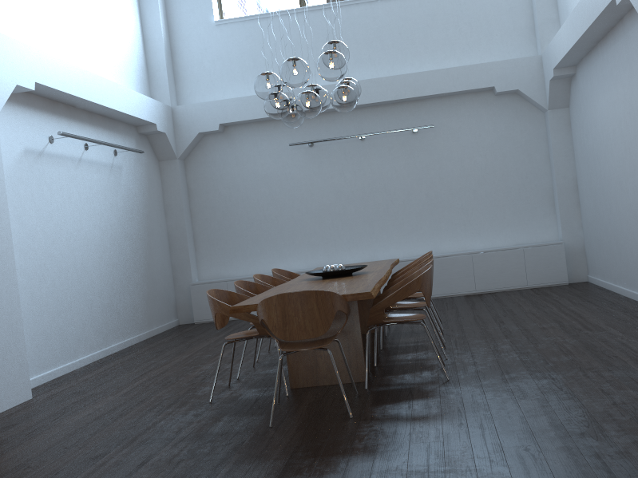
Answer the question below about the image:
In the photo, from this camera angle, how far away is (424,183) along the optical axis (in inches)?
423

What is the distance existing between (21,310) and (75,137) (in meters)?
2.07

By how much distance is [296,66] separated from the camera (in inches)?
215

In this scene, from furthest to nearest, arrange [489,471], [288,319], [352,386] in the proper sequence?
[352,386]
[288,319]
[489,471]

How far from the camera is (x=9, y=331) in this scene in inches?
247

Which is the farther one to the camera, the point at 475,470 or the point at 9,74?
the point at 9,74

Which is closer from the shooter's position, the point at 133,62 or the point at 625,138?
the point at 625,138

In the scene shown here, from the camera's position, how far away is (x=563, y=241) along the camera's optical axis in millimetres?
10035

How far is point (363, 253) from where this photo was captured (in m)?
10.9

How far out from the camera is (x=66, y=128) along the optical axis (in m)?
8.31

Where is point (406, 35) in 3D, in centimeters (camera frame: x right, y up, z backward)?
(133, 310, -1072)

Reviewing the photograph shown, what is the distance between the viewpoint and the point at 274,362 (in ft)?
22.1

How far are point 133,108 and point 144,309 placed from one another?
273 centimetres

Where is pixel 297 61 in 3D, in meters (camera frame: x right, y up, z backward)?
(-0.16, 1.37, -5.48)

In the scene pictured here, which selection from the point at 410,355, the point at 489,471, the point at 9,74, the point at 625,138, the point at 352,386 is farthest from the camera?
the point at 625,138

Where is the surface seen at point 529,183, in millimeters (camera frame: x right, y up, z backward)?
(3167, 840, -10501)

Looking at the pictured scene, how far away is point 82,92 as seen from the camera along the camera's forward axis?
321 inches

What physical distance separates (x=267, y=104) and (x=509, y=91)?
535 cm

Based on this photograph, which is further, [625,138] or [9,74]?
[625,138]

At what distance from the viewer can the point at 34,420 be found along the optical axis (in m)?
5.57

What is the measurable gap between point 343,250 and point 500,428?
7.20 meters

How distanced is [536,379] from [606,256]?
4710mm

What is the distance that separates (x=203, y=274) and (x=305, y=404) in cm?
661
